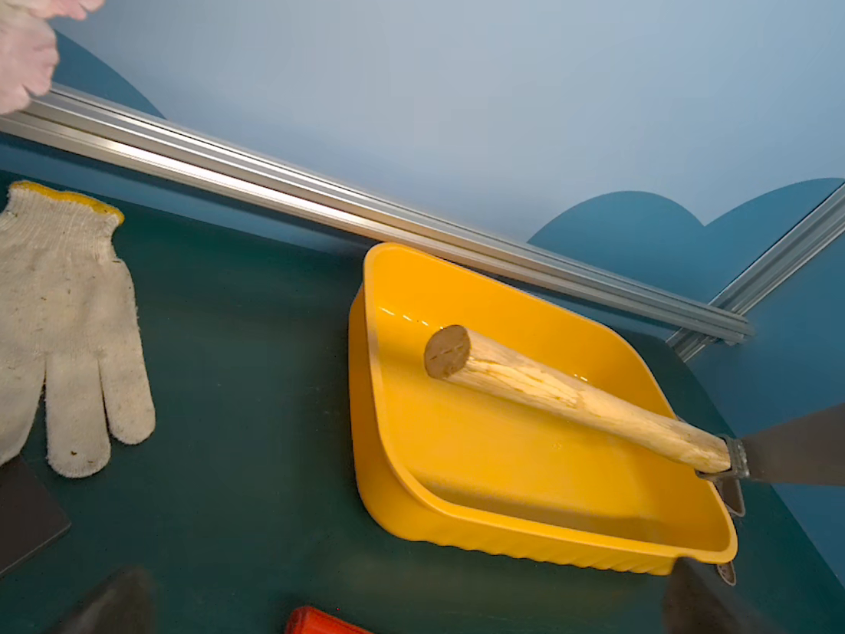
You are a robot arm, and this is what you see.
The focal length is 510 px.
Q: Robot, is the glove located at [33, 274] under 100 mm from your finger tips?
A: no
